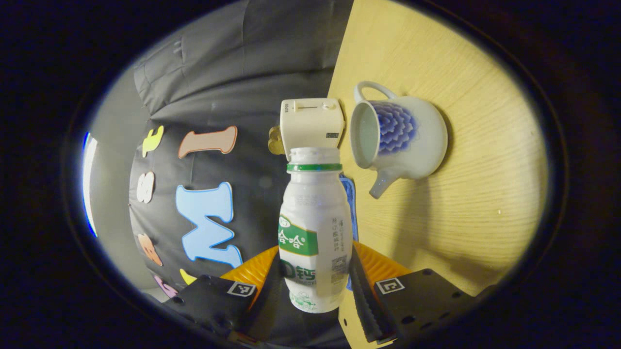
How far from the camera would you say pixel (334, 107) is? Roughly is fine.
394 mm.
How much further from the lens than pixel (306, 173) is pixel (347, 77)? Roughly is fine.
256 mm.
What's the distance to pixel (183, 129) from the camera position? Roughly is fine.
602 mm.
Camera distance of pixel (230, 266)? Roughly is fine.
475 mm.
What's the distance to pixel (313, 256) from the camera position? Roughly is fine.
91 mm.
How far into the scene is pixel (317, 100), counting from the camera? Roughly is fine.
406 mm.
